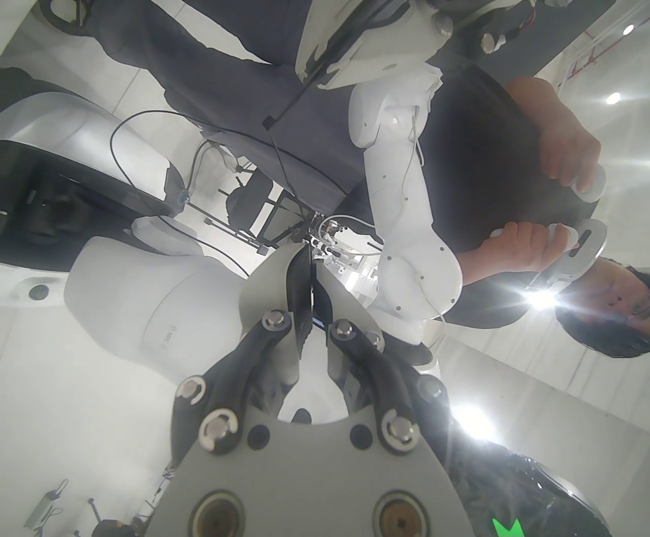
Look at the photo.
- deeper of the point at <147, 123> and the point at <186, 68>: point at <147, 123>
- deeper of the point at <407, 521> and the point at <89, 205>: point at <89, 205>
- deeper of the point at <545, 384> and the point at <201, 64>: point at <545, 384>
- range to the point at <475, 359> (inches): 183
